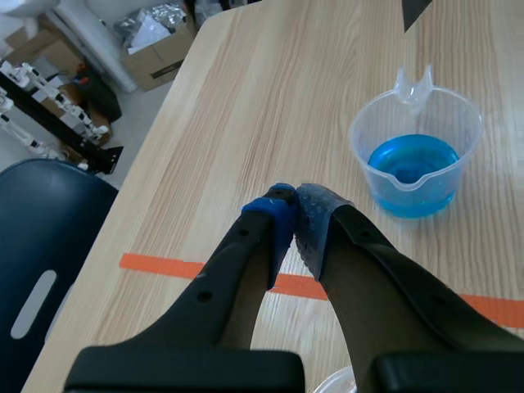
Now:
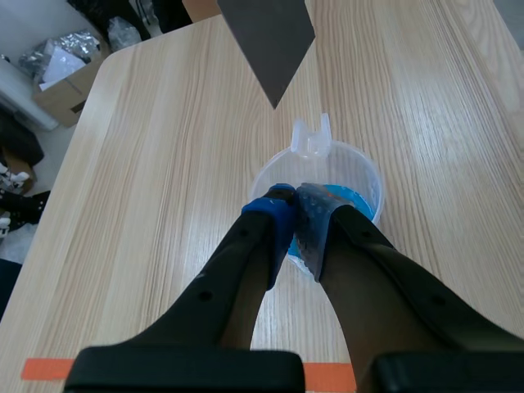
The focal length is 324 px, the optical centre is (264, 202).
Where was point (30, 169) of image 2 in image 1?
[109, 124]
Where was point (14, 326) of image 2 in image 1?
[115, 227]
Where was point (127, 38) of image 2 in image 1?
[210, 13]
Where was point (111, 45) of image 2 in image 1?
[196, 18]
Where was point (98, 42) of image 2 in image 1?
[185, 14]
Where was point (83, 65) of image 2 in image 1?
[168, 35]
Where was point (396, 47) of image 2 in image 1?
[504, 21]
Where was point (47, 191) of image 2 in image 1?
[121, 146]
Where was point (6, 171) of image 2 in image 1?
[89, 123]
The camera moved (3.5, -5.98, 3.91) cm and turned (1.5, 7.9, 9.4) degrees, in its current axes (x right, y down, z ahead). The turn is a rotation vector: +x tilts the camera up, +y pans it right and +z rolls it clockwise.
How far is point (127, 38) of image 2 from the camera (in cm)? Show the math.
Match in image 1: (210, 13)
Lens distortion: small
Corrected for the turn = (210, 13) rotated by (-1.5, -7.9, -9.4) degrees = (133, 32)
Disparity in x = 133 - 127 = 6 px, too small to triangulate
Depth ≈ 199.9 cm
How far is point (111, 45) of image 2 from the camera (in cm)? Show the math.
Match in image 1: (196, 18)
Lens distortion: small
Corrected for the turn = (196, 18) rotated by (-1.5, -7.9, -9.4) degrees = (119, 39)
Disparity in x = 119 - 111 = 8 px, too small to triangulate
Depth ≈ 200.5 cm
